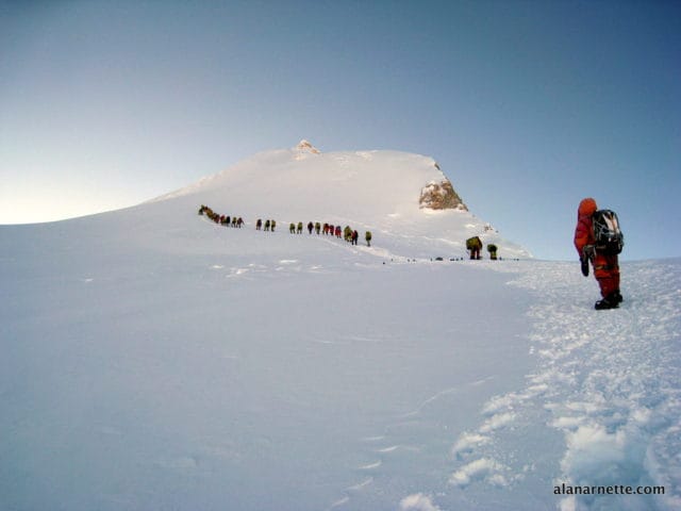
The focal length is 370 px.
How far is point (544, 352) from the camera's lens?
3.97 metres

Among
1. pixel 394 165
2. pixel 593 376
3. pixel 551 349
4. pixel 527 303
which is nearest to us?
pixel 593 376

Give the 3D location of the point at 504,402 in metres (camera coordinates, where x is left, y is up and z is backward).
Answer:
(-1.31, -1.17, -2.94)

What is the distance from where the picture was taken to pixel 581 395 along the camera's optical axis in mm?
2840

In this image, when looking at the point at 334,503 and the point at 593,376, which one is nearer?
the point at 334,503

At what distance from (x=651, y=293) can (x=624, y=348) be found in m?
3.39

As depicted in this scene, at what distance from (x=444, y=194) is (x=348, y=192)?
1397cm

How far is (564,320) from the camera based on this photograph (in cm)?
528

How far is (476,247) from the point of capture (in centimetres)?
1930

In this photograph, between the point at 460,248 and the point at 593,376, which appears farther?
the point at 460,248

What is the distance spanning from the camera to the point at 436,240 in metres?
39.2

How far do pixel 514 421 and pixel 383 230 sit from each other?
37717 millimetres

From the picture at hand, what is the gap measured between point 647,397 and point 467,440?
1.32 metres

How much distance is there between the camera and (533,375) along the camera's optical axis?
3.37 m

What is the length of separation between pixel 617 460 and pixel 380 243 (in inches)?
1203

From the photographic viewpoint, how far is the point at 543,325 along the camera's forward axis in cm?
517

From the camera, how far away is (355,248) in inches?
1011

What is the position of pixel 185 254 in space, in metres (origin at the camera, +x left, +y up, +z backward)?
(6.96, 0.02, -16.59)

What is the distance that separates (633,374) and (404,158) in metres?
75.5

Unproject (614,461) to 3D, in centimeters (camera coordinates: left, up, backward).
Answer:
(-161, -121, -217)

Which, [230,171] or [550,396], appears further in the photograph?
[230,171]

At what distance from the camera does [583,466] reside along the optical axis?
7.07 ft

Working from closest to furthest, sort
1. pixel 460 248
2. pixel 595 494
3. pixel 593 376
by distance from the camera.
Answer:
pixel 595 494 → pixel 593 376 → pixel 460 248
